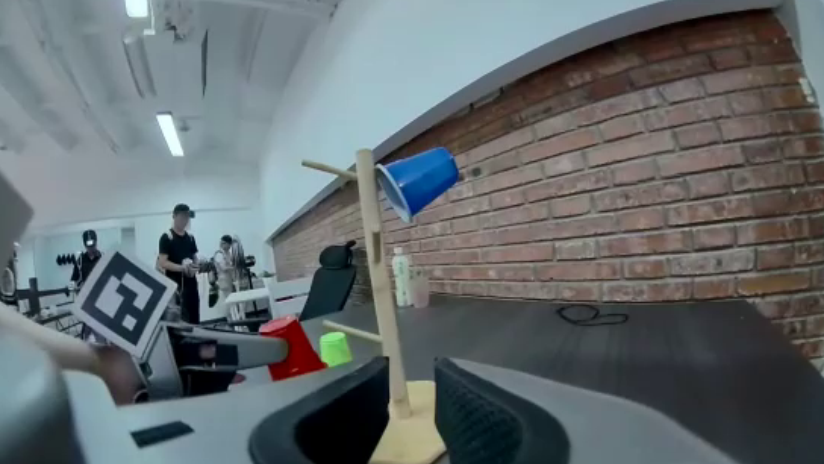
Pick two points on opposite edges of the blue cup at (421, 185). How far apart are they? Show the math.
True size: about 5.5 cm
Edge pixels: (412, 156), (427, 204)
Apparent size = sqrt((427 - 412)^2 + (204 - 156)^2) = 50 px
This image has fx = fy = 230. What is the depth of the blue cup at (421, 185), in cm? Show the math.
Depth = focal length * true size / apparent size = 230 * 5.5 / 50 = 25.3 cm
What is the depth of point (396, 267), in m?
0.839
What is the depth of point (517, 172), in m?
0.653
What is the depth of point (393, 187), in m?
0.249
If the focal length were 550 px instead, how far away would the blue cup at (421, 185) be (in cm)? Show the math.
Depth = focal length * true size / apparent size = 550 * 5.5 / 50 = 60.5 cm
